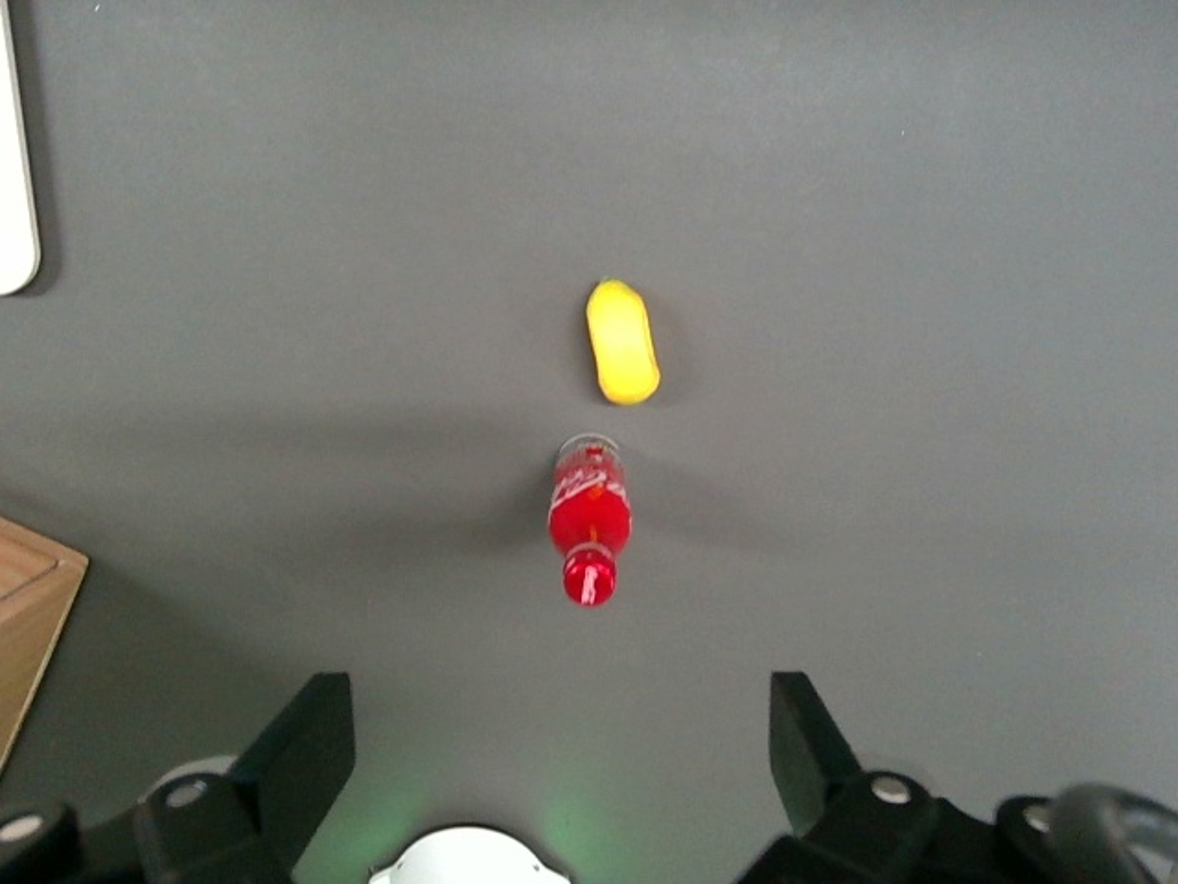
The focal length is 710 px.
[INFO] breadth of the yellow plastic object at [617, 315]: 3.8 centimetres
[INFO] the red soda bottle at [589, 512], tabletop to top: 18.3 centimetres
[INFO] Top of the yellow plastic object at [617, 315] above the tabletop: 4.7 centimetres
